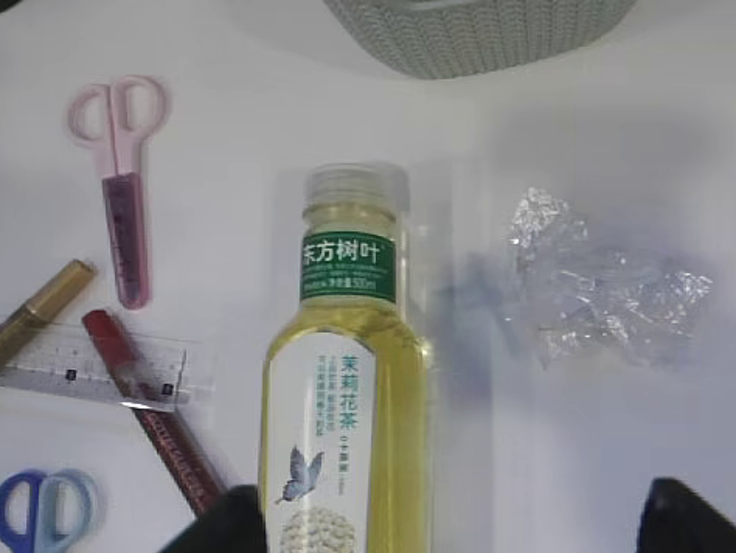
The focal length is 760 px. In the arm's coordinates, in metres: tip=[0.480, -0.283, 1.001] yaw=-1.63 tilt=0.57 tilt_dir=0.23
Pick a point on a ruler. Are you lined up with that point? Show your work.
Ruler: pixel (59, 364)
Going straight down, the gripper lands at: (527, 458)
Gap right in the image ≈ -0.229 m
Gap up in the image ≈ 0.046 m
Image right, in the arm's axes = (cos(yaw), sin(yaw)) = (cos(-1.63), sin(-1.63)) = (-0.059, -0.998)
Image up, in the arm's axes = (-sin(yaw), cos(yaw)) = (0.998, -0.059)
Move = gap right · image right + gap up · image up = -0.229 · (-0.059, -0.998) + 0.046 · (0.998, -0.059) = (0.059, 0.226) m
Target = tip + move = (0.480, -0.283) + (0.059, 0.226) = (0.539, -0.057) m
Length of the move = √(0.059² + 0.226²) = 0.234 m
Lined up (within 0.02 m)? 0.234 ≥ 0.02, so no
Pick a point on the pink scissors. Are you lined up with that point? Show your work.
Pink scissors: pixel (118, 143)
Going straight down, the gripper lands at: (527, 458)
Gap right in the image ≈ -0.209 m
Gap up in the image ≈ 0.161 m
Image right, in the arm's axes = (cos(yaw), sin(yaw)) = (cos(-1.63), sin(-1.63)) = (-0.059, -0.998)
Image up, in the arm's axes = (-sin(yaw), cos(yaw)) = (0.998, -0.059)
Move = gap right · image right + gap up · image up = -0.209 · (-0.059, -0.998) + 0.161 · (0.998, -0.059) = (0.173, 0.199) m
Target = tip + move = (0.480, -0.283) + (0.173, 0.199) = (0.653, -0.084) m
Length of the move = √(0.173² + 0.199²) = 0.264 m
Lined up (within 0.02 m)? 0.264 ≥ 0.02, so no
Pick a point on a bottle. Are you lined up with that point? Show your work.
Bottle: pixel (343, 480)
Going straight down, the gripper lands at: (527, 458)
Gap right in the image ≈ -0.065 m
Gap up in the image ≈ -0.006 m
Image right, in the arm's axes = (cos(yaw), sin(yaw)) = (cos(-1.63), sin(-1.63)) = (-0.059, -0.998)
Image up, in the arm's axes = (-sin(yaw), cos(yaw)) = (0.998, -0.059)
Move = gap right · image right + gap up · image up = -0.065 · (-0.059, -0.998) + (-0.006) · (0.998, -0.059) = (-0.002, 0.065) m
Target = tip + move = (0.480, -0.283) + (-0.002, 0.065) = (0.478, -0.218) m
Length of the move = √((-0.002)² + 0.065²) = 0.065 m
Lined up (within 0.02 m)? 0.065 ≥ 0.02, so no
